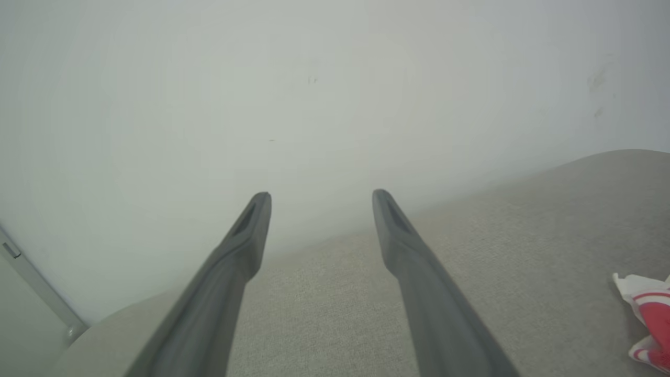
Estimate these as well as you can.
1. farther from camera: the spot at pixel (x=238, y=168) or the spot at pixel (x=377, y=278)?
The spot at pixel (x=238, y=168)
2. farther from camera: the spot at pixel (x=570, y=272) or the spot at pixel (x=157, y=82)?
The spot at pixel (x=157, y=82)
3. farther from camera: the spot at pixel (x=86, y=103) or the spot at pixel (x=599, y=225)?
The spot at pixel (x=86, y=103)
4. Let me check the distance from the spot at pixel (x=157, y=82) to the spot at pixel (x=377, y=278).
Around 0.488 m
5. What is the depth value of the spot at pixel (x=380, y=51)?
Around 0.505 m
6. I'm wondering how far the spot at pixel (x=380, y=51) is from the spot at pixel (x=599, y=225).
Around 0.447 m
